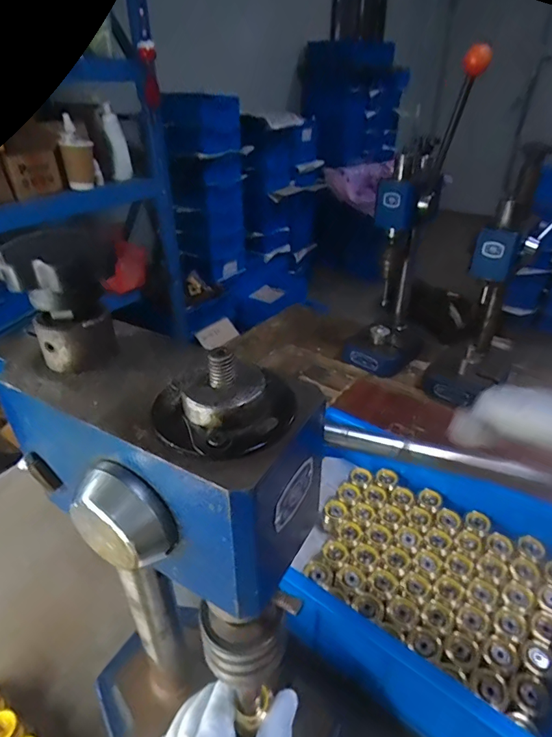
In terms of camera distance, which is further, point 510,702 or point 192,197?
point 192,197

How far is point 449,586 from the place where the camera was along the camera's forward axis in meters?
0.43

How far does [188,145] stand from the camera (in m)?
1.57

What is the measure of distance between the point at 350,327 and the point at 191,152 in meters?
0.98

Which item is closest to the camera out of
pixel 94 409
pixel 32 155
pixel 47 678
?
pixel 94 409

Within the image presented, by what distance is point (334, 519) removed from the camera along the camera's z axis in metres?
0.50

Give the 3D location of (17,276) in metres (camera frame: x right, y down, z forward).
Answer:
(-0.097, -0.035, 0.164)

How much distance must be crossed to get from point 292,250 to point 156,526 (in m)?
2.29

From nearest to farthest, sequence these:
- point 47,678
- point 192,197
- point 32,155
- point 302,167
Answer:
point 47,678 → point 32,155 → point 192,197 → point 302,167

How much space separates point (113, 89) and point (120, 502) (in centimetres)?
134.8

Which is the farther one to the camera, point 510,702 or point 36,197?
point 36,197

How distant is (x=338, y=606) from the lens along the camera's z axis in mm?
375

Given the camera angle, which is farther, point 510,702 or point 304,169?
point 304,169

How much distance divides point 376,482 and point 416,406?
248 millimetres

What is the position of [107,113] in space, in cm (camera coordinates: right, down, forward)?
(-45.0, -68.0, 116.2)

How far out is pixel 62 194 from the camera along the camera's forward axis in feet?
3.72

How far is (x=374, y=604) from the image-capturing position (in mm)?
419

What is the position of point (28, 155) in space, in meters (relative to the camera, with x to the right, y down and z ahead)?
(-0.581, -0.500, 1.025)

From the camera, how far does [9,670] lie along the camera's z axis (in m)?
0.42

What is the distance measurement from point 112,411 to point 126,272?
1201 mm

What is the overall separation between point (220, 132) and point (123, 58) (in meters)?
0.53

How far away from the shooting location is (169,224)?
1.34 meters

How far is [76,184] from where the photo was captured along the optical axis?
112.2 centimetres
